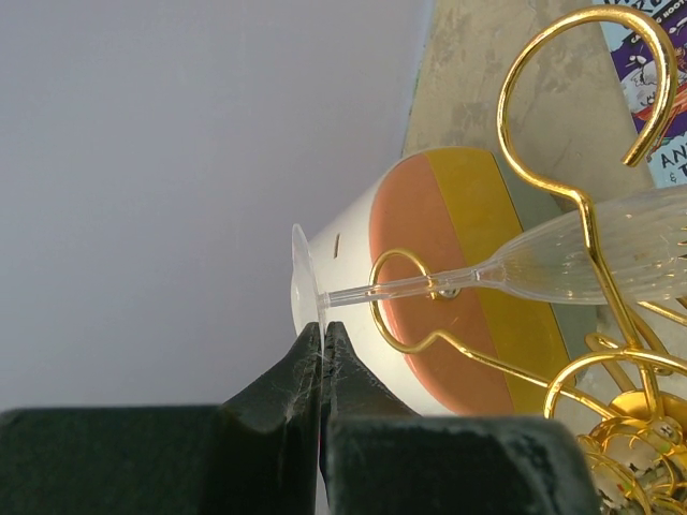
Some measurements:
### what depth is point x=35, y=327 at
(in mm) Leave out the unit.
484

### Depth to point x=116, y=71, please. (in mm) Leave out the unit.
413

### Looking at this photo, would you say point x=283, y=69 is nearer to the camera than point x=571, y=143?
No.

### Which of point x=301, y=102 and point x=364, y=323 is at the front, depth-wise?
point x=364, y=323

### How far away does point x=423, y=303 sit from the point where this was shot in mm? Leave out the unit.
292

